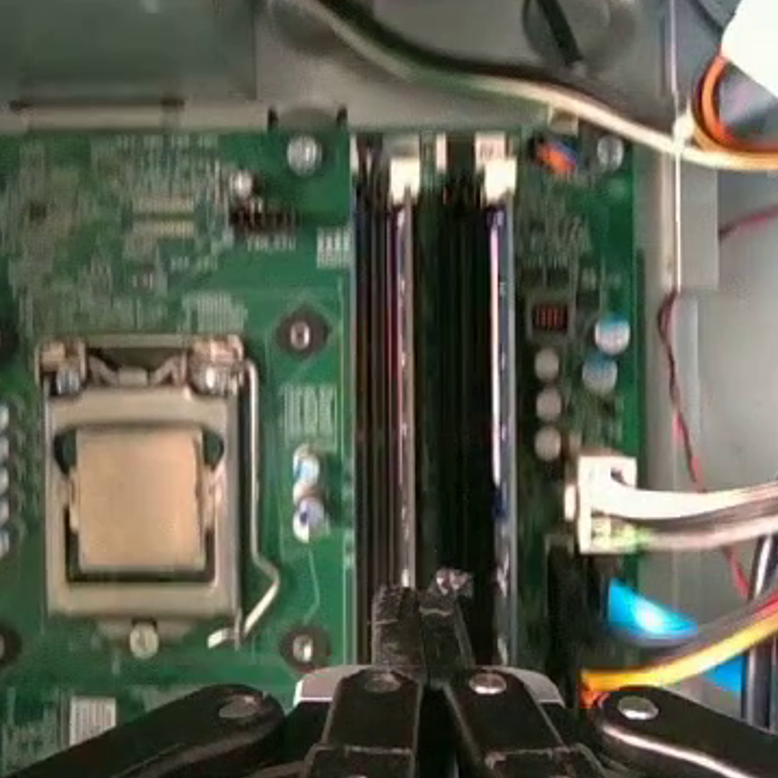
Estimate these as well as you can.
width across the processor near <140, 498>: 3 cm
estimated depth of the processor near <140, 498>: 20 cm
